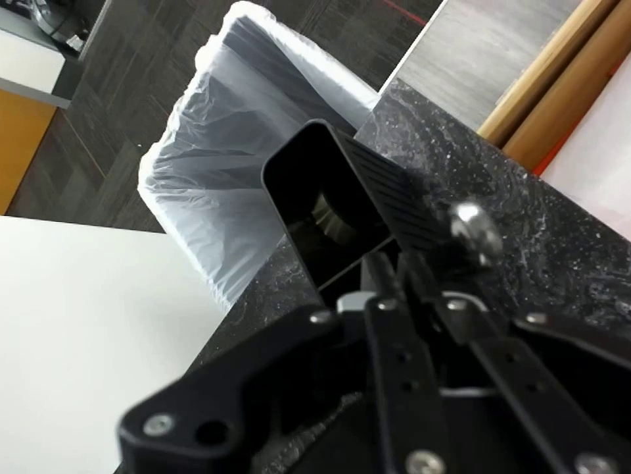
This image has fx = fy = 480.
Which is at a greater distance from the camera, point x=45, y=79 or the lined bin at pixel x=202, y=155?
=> My answer is point x=45, y=79.
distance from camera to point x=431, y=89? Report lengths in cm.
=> Looks like 132.9 cm.
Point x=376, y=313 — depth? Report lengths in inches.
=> Roughly 4.9 in from the viewpoint.
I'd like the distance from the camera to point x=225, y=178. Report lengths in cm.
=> 89.4 cm, roughly.
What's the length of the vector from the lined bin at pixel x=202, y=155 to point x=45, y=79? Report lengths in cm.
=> The distance is about 196.0 cm.
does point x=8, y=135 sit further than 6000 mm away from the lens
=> no
